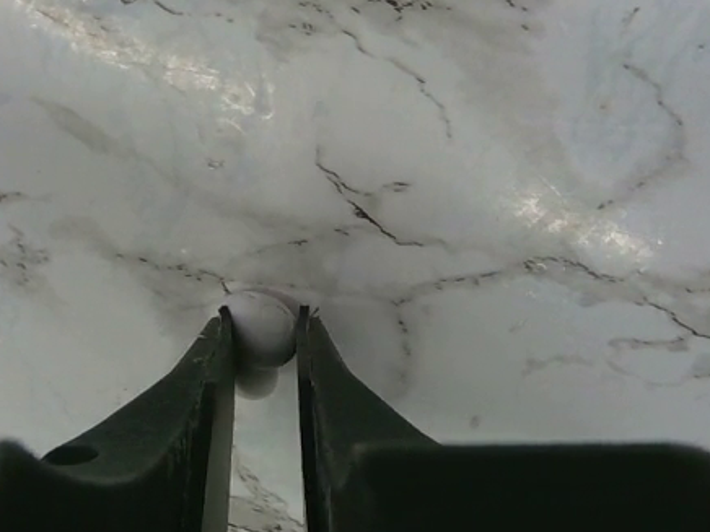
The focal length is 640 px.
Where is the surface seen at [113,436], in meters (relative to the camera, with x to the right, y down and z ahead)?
(-0.030, 0.021, 0.078)

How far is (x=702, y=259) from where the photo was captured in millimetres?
135

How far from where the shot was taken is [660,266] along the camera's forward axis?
0.450 feet

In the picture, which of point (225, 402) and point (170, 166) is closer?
point (225, 402)

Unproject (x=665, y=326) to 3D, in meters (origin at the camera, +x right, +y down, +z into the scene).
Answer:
(0.066, 0.013, 0.143)

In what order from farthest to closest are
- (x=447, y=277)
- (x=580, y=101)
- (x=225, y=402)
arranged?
(x=447, y=277)
(x=580, y=101)
(x=225, y=402)

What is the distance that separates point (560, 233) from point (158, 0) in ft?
0.31

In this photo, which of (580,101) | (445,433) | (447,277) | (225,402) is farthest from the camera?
(445,433)

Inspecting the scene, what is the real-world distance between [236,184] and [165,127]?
0.02 metres

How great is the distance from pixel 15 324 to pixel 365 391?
0.370 ft

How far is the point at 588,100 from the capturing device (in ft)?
0.40

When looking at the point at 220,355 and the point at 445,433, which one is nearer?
the point at 220,355

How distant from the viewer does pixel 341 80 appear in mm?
125

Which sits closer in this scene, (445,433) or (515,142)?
(515,142)

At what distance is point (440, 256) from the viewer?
14.1 centimetres

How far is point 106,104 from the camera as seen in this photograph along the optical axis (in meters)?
0.13

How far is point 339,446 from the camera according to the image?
0.249 feet

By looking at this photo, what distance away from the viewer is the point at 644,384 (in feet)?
0.50

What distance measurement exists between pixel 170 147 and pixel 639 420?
0.12m

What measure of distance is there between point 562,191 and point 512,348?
0.04 meters

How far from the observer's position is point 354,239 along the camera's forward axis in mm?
141

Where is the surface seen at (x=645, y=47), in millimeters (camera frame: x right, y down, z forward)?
(52, -39, 117)
